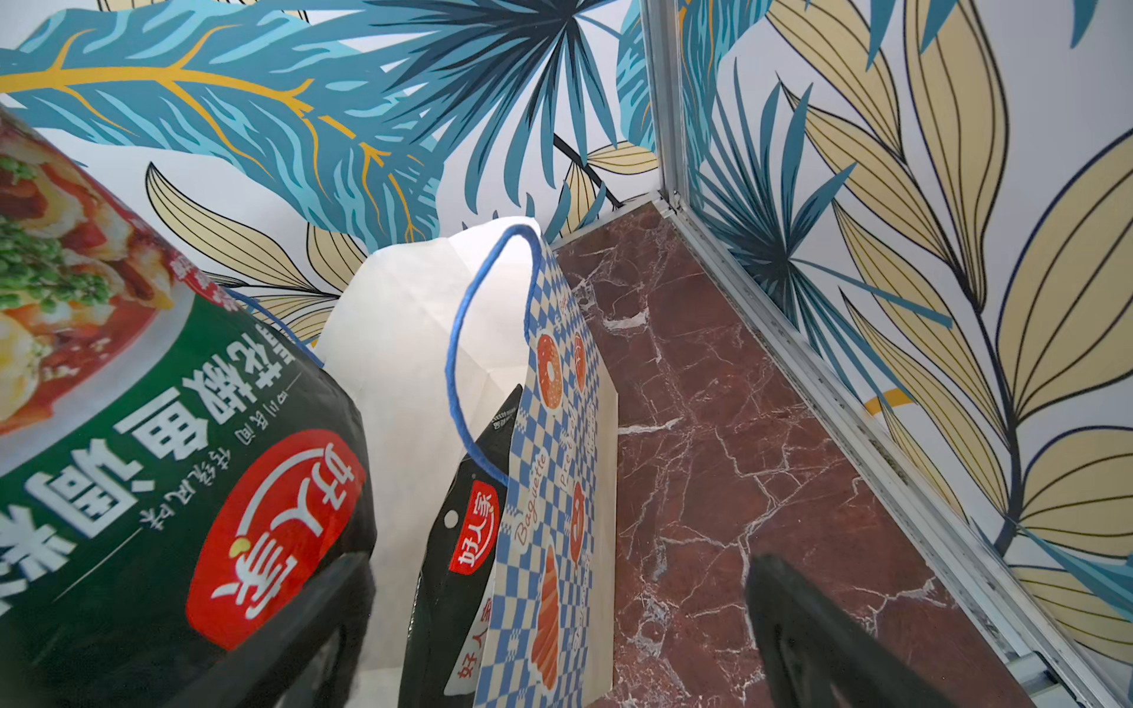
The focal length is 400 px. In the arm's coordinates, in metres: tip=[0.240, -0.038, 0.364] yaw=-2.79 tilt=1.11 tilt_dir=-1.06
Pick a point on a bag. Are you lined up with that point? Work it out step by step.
Bag: pixel (186, 475)
Where the gripper would land if lowered vertically: (673, 634)
Offset right in the image ≈ -0.131 m
Offset up in the image ≈ 0.032 m
Image right, in the arm's axes = (cos(yaw), sin(yaw)) = (cos(-2.79), sin(-2.79)) = (-0.939, -0.344)
Image up, in the arm's axes = (-sin(yaw), cos(yaw)) = (0.344, -0.939)
Move = offset right × image right + offset up × image up = -0.131 × (-0.939, -0.344) + 0.032 × (0.344, -0.939) = (0.134, 0.015) m
Goal = tip + move = (0.240, -0.038) + (0.134, 0.015) = (0.374, -0.023) m
Length of the move = √(0.134² + 0.015²) = 0.135 m
Lined up (within 0.02 m)? 0.135 ≥ 0.02, so no
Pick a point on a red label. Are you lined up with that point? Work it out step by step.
Red label: pixel (481, 520)
Where the gripper would land if lowered vertically: (673, 634)
Offset right in the image ≈ -0.085 m
Offset up in the image ≈ 0.045 m
Image right, in the arm's axes = (cos(yaw), sin(yaw)) = (cos(-2.79), sin(-2.79)) = (-0.939, -0.344)
Image up, in the arm's axes = (-sin(yaw), cos(yaw)) = (0.344, -0.939)
Move = offset right × image right + offset up × image up = -0.085 × (-0.939, -0.344) + 0.045 × (0.344, -0.939) = (0.095, -0.013) m
Goal = tip + move = (0.240, -0.038) + (0.095, -0.013) = (0.335, -0.051) m
Length of the move = √(0.095² + (-0.013)²) = 0.096 m
Lined up (within 0.02 m)? 0.096 ≥ 0.02, so no
